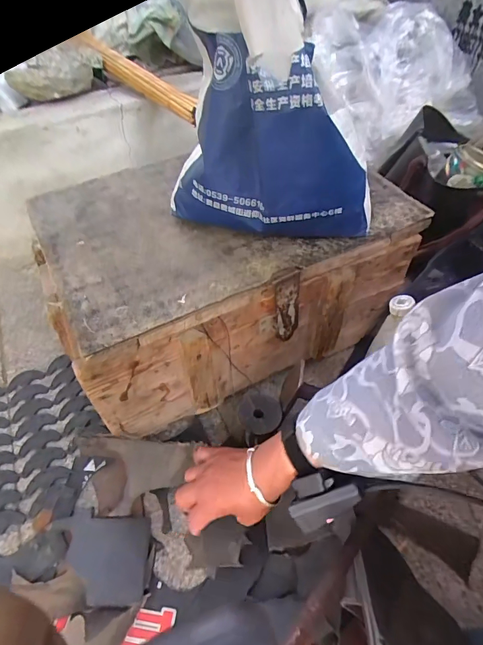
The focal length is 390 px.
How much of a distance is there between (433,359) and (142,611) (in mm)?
411

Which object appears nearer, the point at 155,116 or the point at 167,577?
the point at 167,577

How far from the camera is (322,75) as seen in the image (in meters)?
0.731

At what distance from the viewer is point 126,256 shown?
486 mm

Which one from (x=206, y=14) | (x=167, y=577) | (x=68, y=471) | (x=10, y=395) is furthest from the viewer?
(x=10, y=395)

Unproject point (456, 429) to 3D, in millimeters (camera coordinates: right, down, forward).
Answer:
(139, 69, 253)

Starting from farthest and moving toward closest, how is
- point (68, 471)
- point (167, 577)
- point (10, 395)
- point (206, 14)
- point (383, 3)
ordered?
point (383, 3) → point (10, 395) → point (68, 471) → point (167, 577) → point (206, 14)

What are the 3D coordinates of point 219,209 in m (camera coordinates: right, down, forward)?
(-0.027, -0.137, 0.477)

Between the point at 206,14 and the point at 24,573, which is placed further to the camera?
the point at 24,573

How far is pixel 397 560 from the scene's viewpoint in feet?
1.376

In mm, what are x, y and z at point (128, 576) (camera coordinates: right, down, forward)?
(-124, 278, 428)

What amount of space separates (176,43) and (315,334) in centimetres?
64.5

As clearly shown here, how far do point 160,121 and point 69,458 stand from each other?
62.0cm

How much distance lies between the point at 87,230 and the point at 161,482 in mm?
343

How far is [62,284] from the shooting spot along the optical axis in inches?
17.73

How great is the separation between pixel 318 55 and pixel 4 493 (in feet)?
2.868

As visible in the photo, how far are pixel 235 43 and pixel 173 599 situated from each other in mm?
570

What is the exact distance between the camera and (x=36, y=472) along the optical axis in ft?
1.756

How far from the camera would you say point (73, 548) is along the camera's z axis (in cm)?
44.9

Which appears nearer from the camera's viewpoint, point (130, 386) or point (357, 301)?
point (130, 386)

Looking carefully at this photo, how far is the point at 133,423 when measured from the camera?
520 millimetres

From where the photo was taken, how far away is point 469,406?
234 millimetres

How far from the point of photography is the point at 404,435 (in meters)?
0.269
